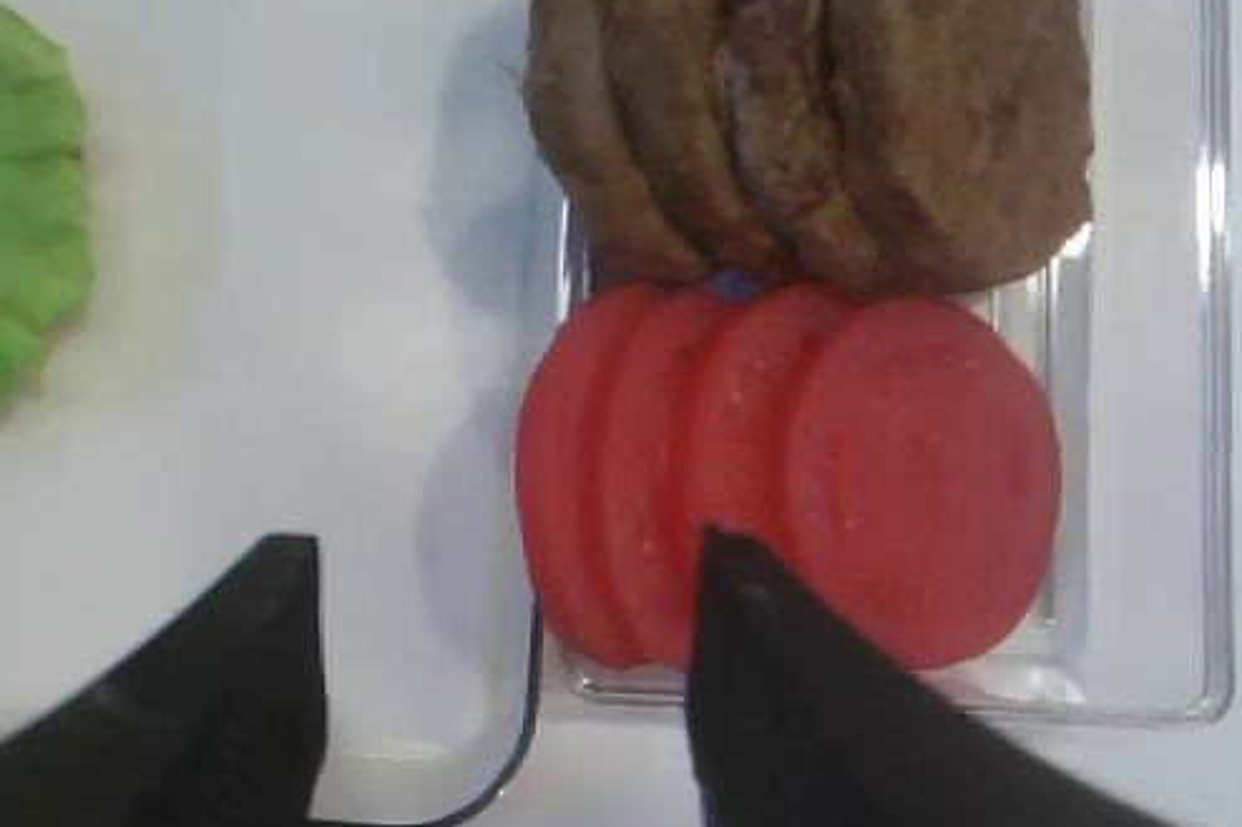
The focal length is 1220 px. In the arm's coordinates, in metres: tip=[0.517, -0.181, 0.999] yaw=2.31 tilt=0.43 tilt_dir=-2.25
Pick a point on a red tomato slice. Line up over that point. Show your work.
Red tomato slice: at (918, 456)
Spot straight below the gripper: (542, 535)
Gap right in the picture: about 0.080 m
Gap up in the picture: about 0.015 m
Picture right, in the arm's axes = (cos(yaw), sin(yaw)) = (cos(2.31), sin(2.31)) = (-0.674, 0.739)
Picture up, in the arm's axes = (-sin(yaw), cos(yaw)) = (-0.739, -0.674)
Move = gap right * picture right + gap up * picture up = 0.080 * (-0.674, 0.739) + 0.015 * (-0.739, -0.674) = (-0.065, 0.049) m
Goal = tip + move = (0.517, -0.181) + (-0.065, 0.049) = (0.452, -0.132) m
Length of the move = sqrt((-0.065)^2 + 0.049^2) = 0.081 m
Lined up before the move (within 0.02 m)? 0.081 >= 0.02, so no
